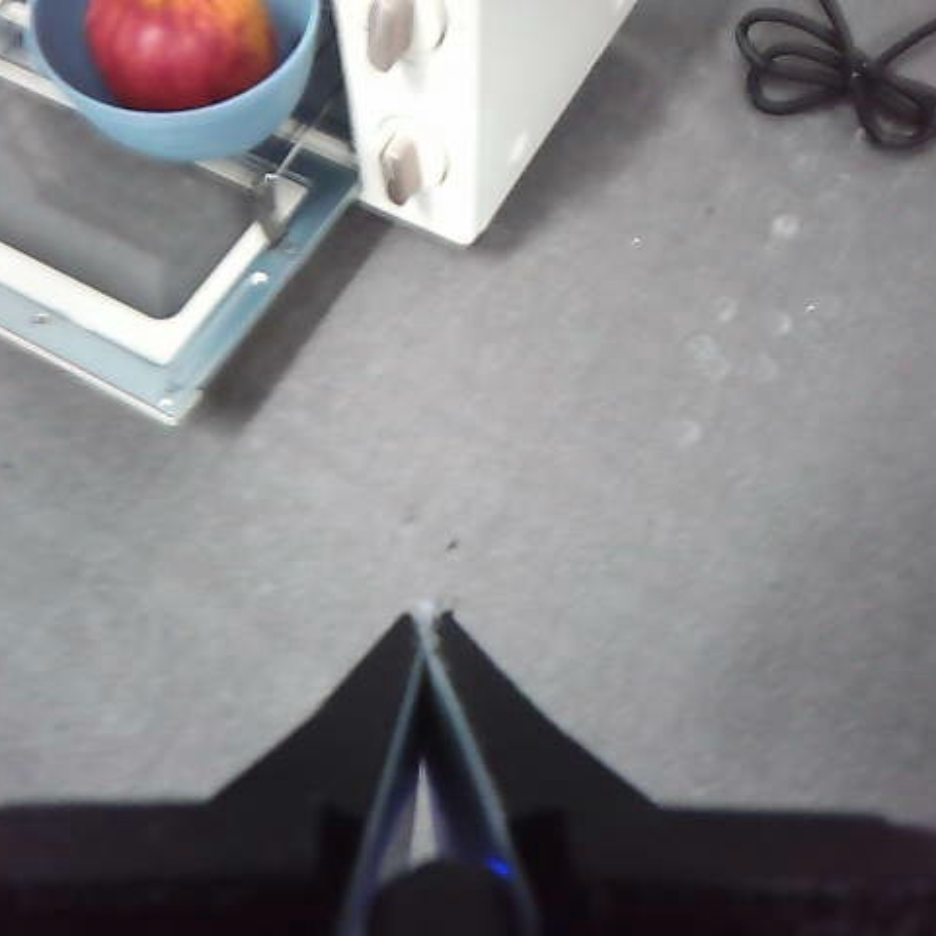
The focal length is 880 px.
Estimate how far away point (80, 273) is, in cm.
47.5
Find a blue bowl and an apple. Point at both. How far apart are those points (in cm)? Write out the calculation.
Blue bowl: pixel (215, 131), depth ~ 35.1 cm
Apple: pixel (164, 53), depth ~ 34.3 cm
Difference across the image ~ 3.2 cm
Depth difference = 35.1 - 34.3 = 0.8 cm
Total distance = sqrt(difference across the image**2 + depth difference**2) = sqrt(3.2**2 + 0.8**2) = 3.3 cm
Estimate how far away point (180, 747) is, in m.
0.372
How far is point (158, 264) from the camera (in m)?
0.477
